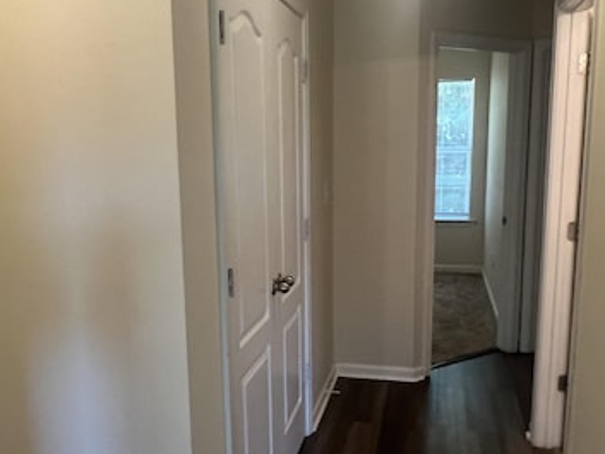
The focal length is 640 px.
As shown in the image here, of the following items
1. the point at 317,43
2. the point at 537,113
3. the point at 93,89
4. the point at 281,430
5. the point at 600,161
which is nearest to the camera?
the point at 93,89

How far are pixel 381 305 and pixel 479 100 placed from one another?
11.8 feet

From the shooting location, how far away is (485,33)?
366 cm

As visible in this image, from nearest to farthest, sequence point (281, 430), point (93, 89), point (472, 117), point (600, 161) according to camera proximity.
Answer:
point (93, 89) → point (600, 161) → point (281, 430) → point (472, 117)

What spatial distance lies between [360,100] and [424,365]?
62.8 inches

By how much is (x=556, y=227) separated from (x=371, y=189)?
3.78 feet

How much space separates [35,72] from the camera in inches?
59.5

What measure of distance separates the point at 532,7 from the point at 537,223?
1.27 metres

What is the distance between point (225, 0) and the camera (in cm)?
179

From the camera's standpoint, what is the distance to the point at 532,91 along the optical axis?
3.84m

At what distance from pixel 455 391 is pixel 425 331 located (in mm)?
381

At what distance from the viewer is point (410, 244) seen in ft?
11.8

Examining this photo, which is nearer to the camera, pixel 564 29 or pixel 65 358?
pixel 65 358

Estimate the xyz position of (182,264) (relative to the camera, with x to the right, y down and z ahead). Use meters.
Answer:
(-0.28, 0.09, 1.50)

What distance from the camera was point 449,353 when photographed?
4261 mm

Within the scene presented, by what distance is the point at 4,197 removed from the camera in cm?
158

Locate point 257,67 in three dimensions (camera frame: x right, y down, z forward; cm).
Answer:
(-15, -53, 214)

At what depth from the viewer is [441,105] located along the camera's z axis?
6.71m

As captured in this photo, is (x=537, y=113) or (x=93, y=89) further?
(x=537, y=113)

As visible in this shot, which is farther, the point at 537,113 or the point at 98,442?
the point at 537,113

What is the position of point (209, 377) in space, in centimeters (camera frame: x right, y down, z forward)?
(-25, 41, 170)

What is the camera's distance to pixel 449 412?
334cm

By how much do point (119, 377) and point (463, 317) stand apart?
4.01 metres
